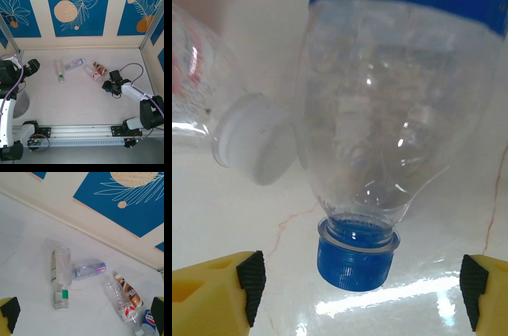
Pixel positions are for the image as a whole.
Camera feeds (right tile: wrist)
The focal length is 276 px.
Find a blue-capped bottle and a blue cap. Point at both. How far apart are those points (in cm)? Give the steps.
Blue-capped bottle: at (382, 133), depth: about 8.3 cm
Blue cap: at (355, 259), depth: about 9.7 cm
Difference across the image: about 4.3 cm
Depth difference = 9.7 - 8.3 = 1.4 cm
Straight-line distance = sqrt(difference across the image^2 + depth difference^2) = sqrt(4.3^2 + 1.4^2) = 4.5 cm
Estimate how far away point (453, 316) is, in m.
0.132
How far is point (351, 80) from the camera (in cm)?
8.1
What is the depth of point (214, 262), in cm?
8.1
